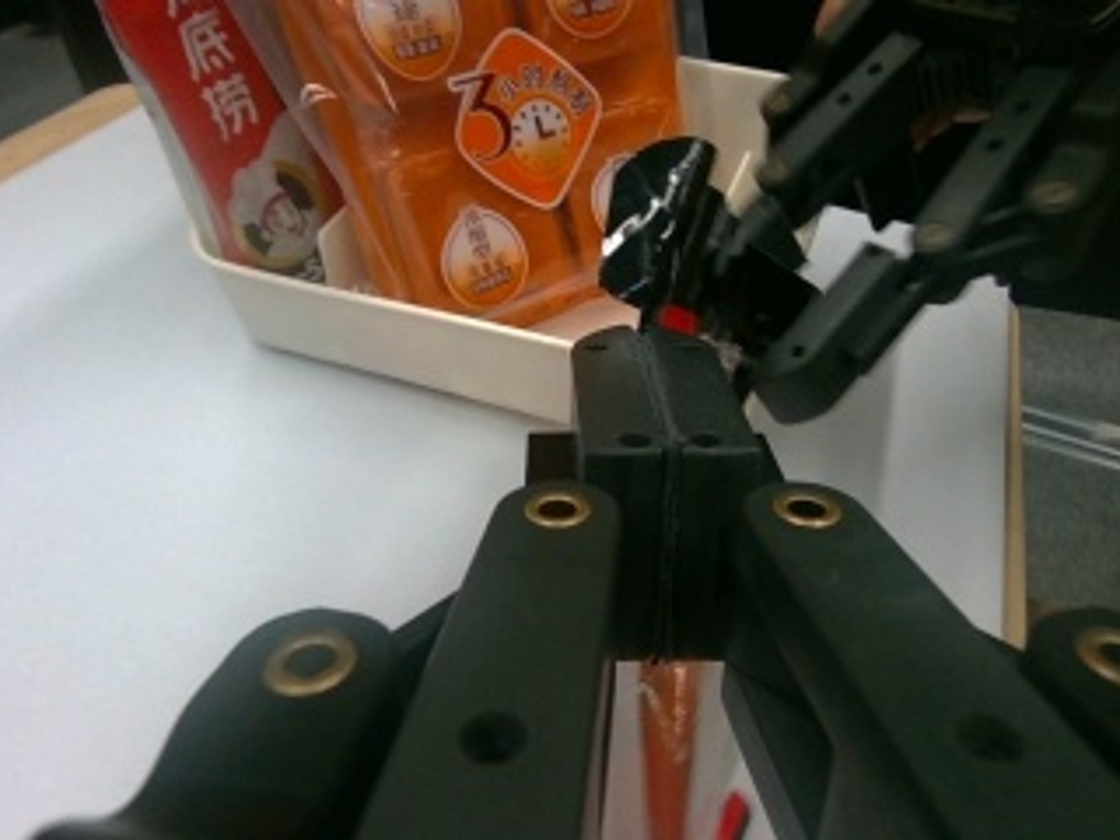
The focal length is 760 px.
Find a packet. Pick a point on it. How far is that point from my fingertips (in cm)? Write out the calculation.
Where the fingertips would meet: pixel (621, 387), depth: about 10.8 cm
Packet: pixel (260, 190), depth: about 27.3 cm
Forward = object depth - fingertip depth = 27.3 - 10.8 = 16.5 cm
Right of the fingertips: about -12.3 cm
Down from the fingertips: about -7.8 cm
Total distance = sqrt(forward^2 + right^2 + down^2) = sqrt(16.5^2 + (-12.3)^2 + (-7.8)^2) = 22.0 cm
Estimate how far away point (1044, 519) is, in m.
1.11
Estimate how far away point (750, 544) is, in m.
0.07
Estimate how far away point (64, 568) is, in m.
0.25
